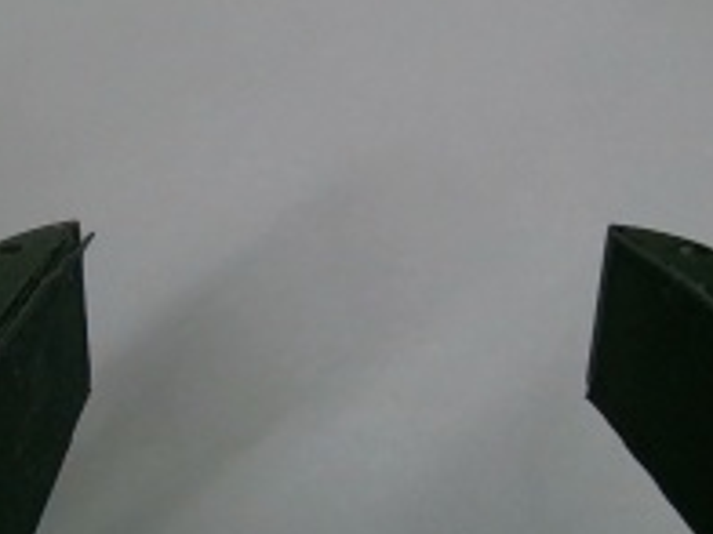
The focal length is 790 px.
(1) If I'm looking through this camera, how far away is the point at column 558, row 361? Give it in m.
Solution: 0.159m
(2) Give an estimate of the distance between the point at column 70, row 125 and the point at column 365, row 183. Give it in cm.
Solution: 5.9cm
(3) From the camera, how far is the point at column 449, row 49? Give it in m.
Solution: 0.179m
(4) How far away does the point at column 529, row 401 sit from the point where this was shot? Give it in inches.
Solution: 6.1in
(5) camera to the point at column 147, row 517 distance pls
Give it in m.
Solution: 0.126m
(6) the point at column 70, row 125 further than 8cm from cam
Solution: yes
